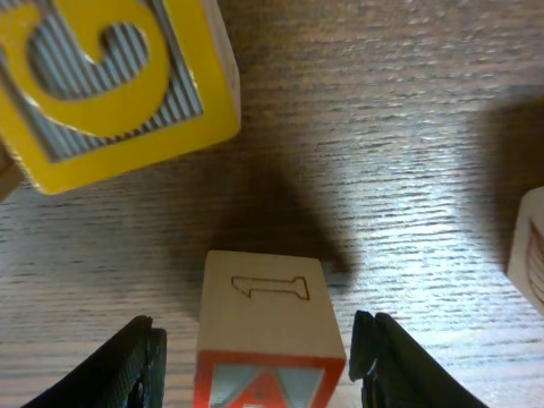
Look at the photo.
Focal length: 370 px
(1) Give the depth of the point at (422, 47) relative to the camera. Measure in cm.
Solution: 8 cm
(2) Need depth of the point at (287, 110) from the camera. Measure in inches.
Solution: 3 in
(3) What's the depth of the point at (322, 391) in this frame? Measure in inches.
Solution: 3 in
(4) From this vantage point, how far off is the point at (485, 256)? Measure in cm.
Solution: 11 cm
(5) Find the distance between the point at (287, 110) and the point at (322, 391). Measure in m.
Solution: 0.06 m
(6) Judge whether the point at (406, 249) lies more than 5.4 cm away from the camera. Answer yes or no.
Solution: yes
